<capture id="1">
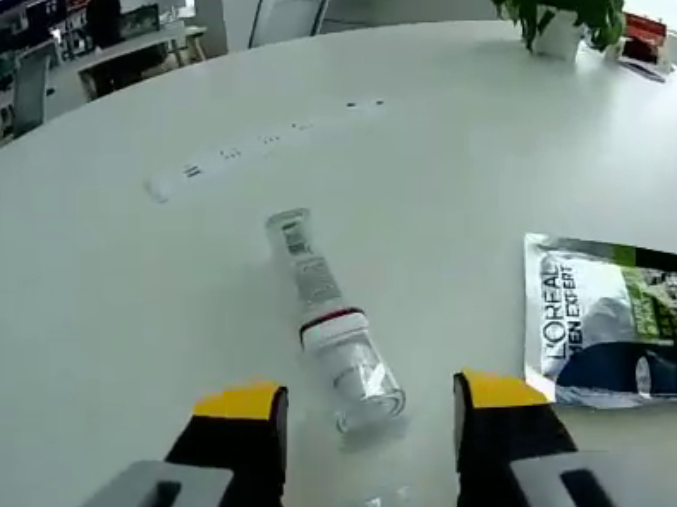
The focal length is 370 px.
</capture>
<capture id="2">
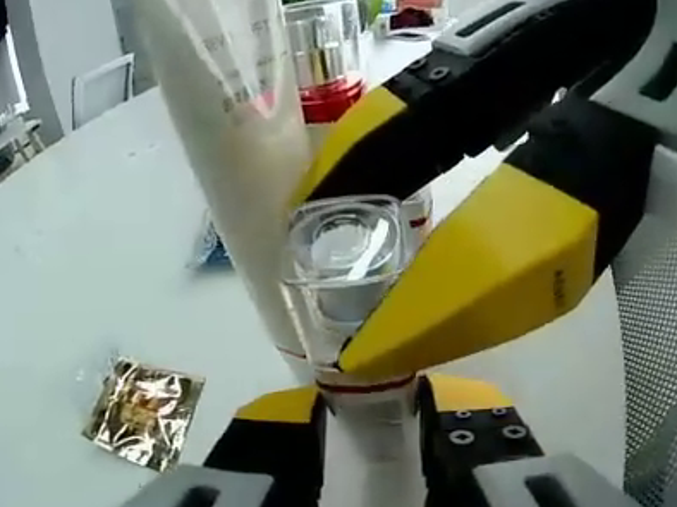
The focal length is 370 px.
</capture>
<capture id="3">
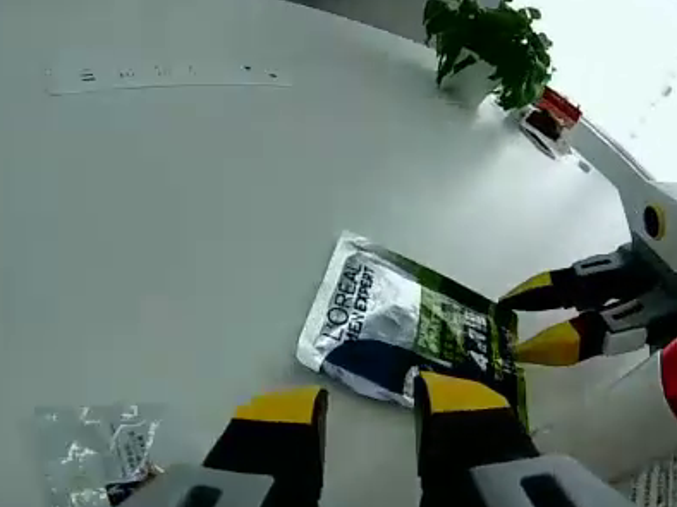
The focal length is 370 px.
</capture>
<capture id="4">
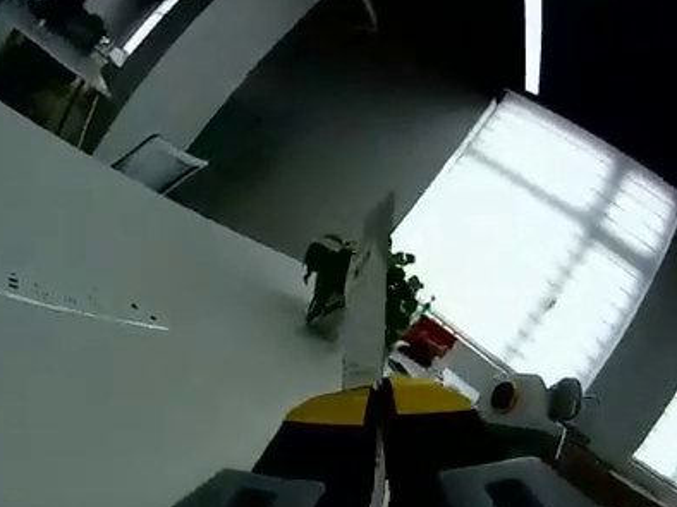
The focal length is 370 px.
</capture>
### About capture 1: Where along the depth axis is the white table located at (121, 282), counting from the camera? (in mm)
207

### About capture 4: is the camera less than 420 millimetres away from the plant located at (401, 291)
Nope.

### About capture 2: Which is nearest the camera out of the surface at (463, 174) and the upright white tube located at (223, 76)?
upright white tube located at (223, 76)

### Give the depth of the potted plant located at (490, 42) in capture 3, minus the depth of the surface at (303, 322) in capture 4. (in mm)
-318

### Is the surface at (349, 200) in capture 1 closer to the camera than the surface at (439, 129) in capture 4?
Yep.

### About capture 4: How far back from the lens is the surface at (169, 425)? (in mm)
336

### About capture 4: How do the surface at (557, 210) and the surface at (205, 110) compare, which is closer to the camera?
surface at (557, 210)

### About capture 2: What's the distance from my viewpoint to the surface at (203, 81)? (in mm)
79

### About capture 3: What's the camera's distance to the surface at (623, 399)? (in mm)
248

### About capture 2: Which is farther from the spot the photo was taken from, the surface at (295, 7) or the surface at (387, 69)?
surface at (387, 69)

